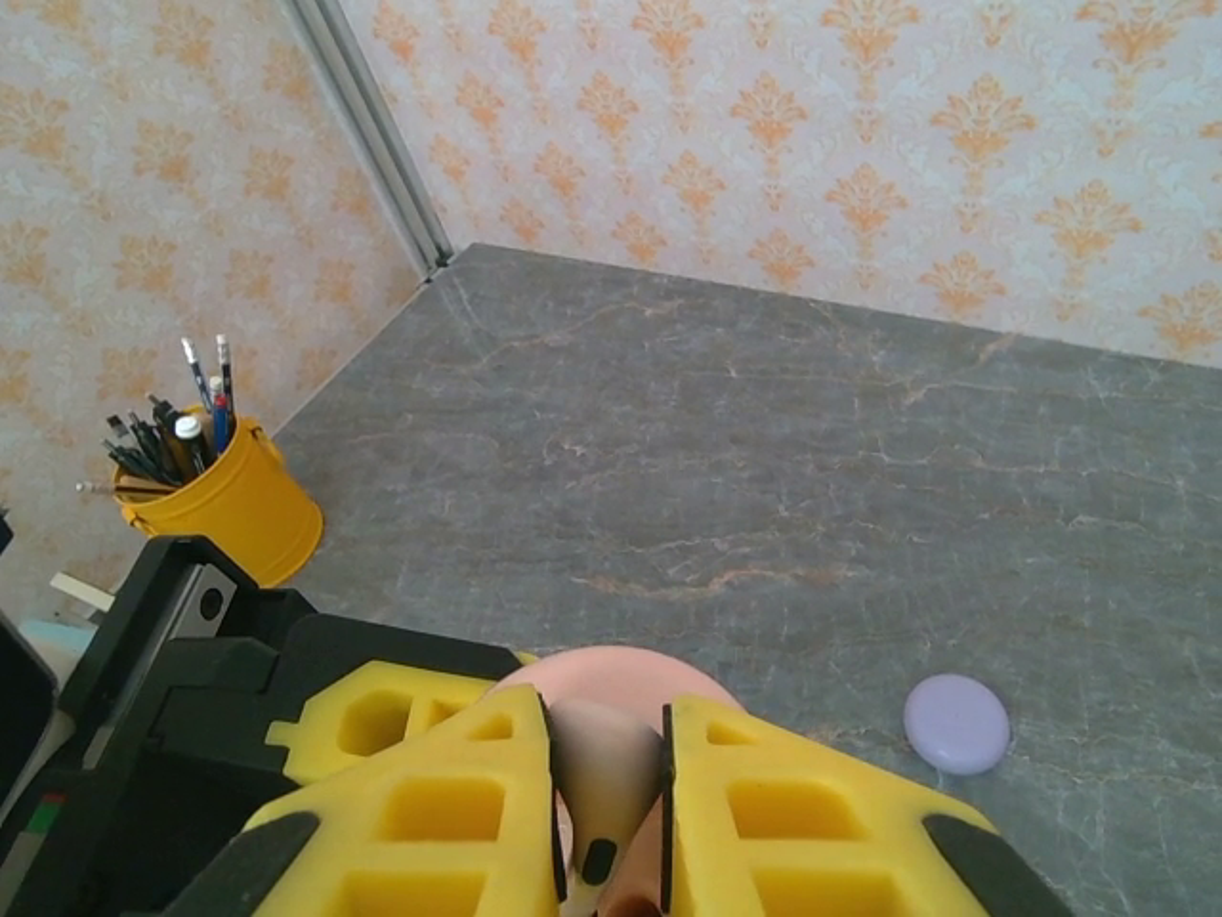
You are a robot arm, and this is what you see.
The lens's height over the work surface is 0.414 meters.
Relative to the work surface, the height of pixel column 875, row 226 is 0.075 meters.
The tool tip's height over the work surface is 0.324 meters.
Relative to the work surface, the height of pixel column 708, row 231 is 0.052 meters.
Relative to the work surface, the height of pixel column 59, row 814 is 0.321 meters.
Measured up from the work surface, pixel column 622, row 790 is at 0.317 meters.
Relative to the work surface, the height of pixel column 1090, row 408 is 0.000 meters.
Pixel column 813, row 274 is 0.023 meters above the work surface.
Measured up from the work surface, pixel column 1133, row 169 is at 0.134 meters.
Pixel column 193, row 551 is 0.317 meters above the work surface.
